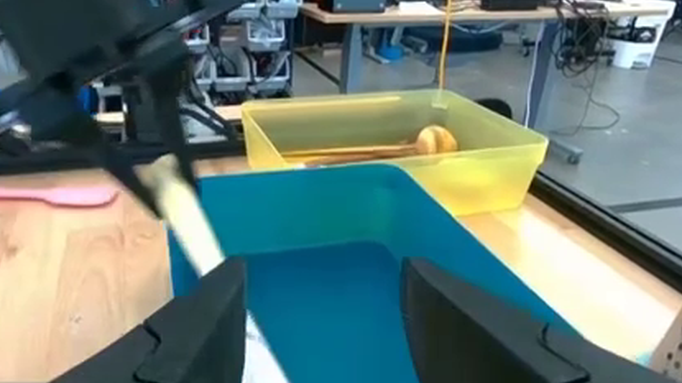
What depth does the camera see pixel (97, 309) at in cm? Just the number. -> 33.7
Tell me the distance between the camera and pixel (166, 110). Answer in cm. Just the number. -> 26.3
So how far away from us is pixel (79, 194) in this picture in cm? Just the number. -> 46.7
Order pixel (603, 268) and pixel (61, 79) by distance to the camera: which is closest? -> pixel (61, 79)
Please tell me the depth of pixel (401, 112) as seen from the camera. Answer in cm. Just the number. -> 62.8
What distance separates pixel (143, 240) from the camera in cm? Just the number. -> 41.8
In the actual world, pixel (61, 79) is how far from pixel (166, 110) in cm? Just the number. -> 5.3
Not the pixel distance, the real one: how far is pixel (143, 240) from pixel (79, 194) in cm? Just the number. -> 10.2
